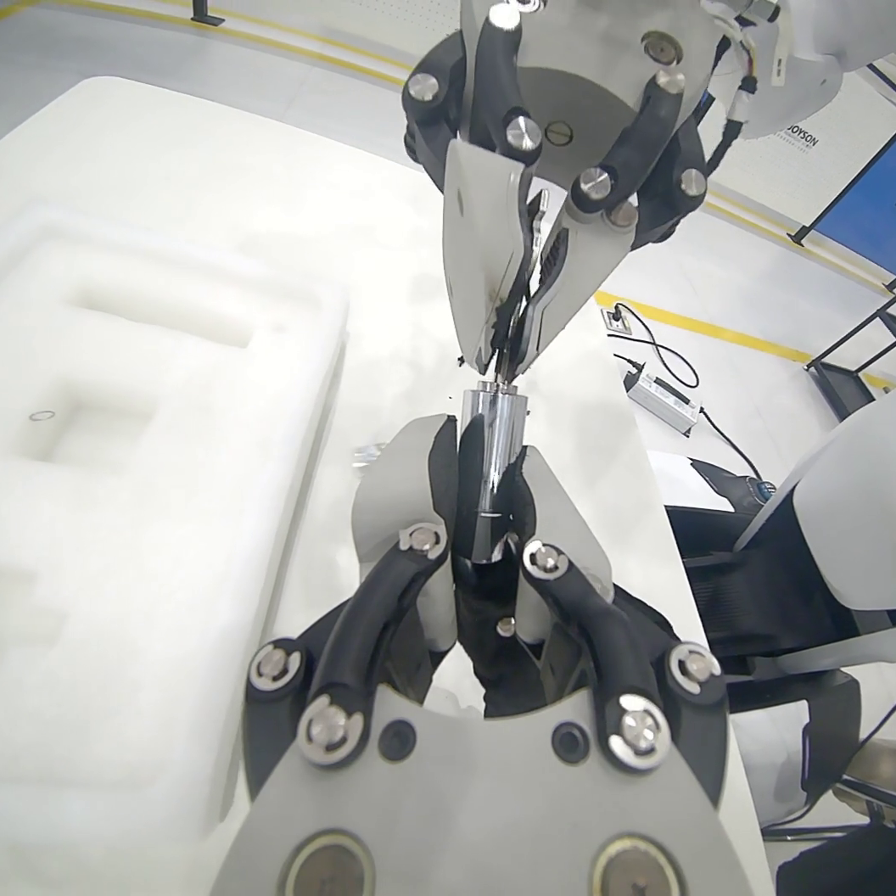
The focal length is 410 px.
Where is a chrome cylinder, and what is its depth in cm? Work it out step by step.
Pixel: (494, 409)
Endpoints: (481, 562), (497, 383)
Size in the image = sqrt((497 - 481)^2 + (562 - 383)^2) = 180 px
True size ≈ 5.0 cm
Depth = focal length * true size / size in the image = 410 * 5.0 / 180 = 11.4 cm
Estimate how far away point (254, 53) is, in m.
1.91
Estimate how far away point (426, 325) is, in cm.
36.5
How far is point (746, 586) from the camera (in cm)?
65.6
